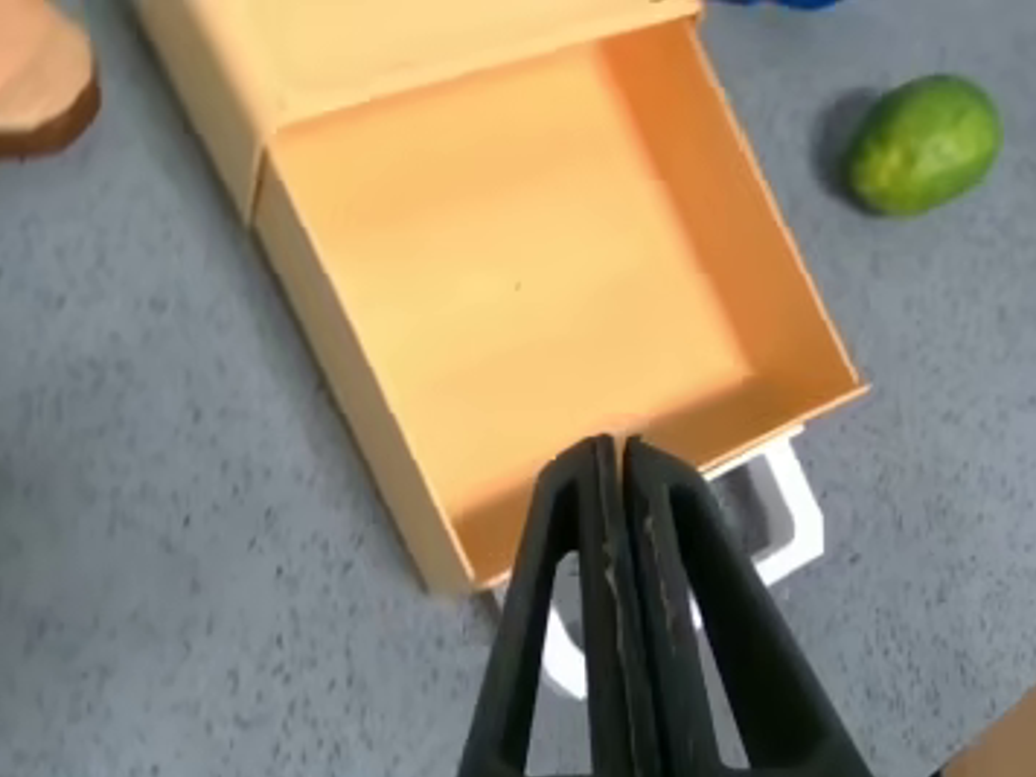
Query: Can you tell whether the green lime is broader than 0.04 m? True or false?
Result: true
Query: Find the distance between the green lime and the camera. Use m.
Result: approximately 0.451 m
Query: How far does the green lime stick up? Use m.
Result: approximately 0.061 m
